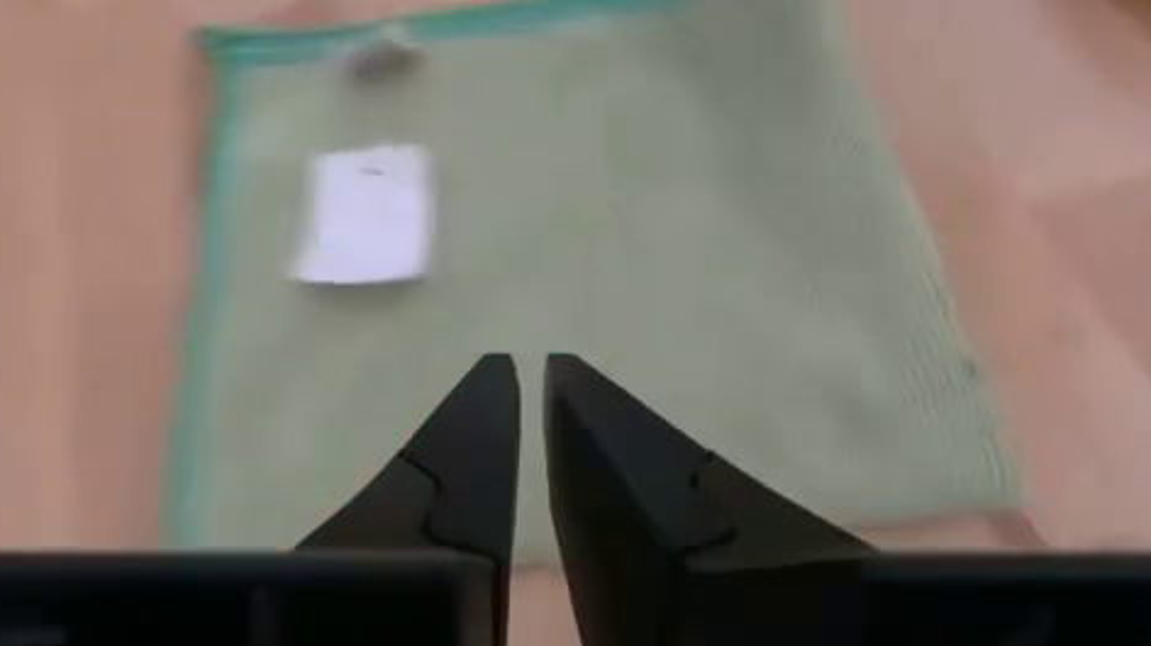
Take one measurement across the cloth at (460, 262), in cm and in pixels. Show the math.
Actual span ≈ 21.0 cm
Opposite edges: (198, 294), (915, 209)
Span in the image = √((915 − 198)² + (294 − 209)²) = 722 px
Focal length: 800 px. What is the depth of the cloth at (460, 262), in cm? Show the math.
Depth = focal length × actual span / span in the image = 800 × 21.0 / 722 = 23.3 cm
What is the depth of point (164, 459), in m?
0.217
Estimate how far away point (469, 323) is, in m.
0.223
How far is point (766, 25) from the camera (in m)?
0.257
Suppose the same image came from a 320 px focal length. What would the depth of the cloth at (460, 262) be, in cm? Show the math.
Depth = focal length × actual span / span in the image = 320 × 21.0 / 722 = 9.3 cm
